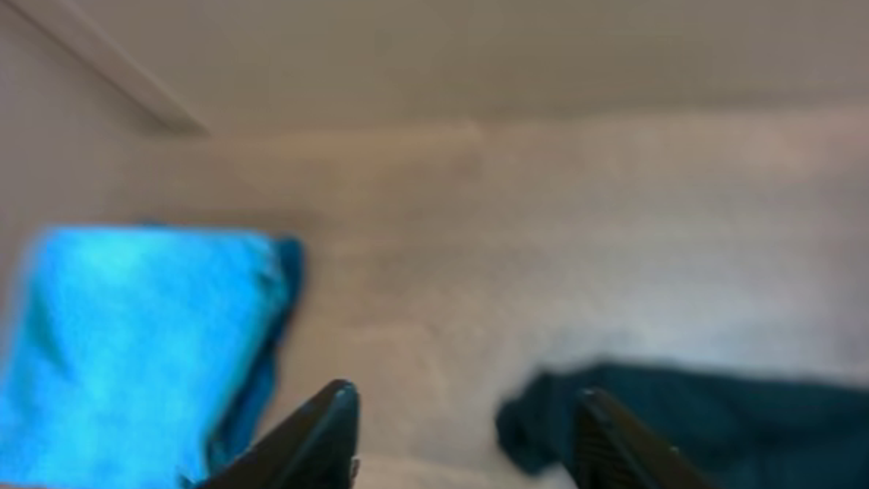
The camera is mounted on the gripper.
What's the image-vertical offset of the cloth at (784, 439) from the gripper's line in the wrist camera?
down 227 mm

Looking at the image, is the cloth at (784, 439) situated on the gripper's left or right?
right

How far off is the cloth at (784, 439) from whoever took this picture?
362 mm

